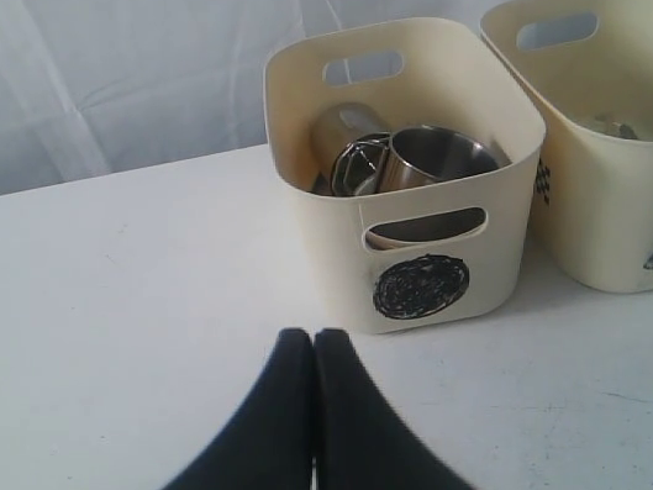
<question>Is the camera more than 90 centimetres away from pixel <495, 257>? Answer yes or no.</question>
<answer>no</answer>
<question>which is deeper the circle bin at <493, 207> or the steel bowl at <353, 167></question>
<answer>the steel bowl</answer>
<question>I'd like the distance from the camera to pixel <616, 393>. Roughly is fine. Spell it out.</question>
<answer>forty-one centimetres</answer>
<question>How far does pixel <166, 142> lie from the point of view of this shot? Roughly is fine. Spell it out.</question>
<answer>seventy-five centimetres</answer>
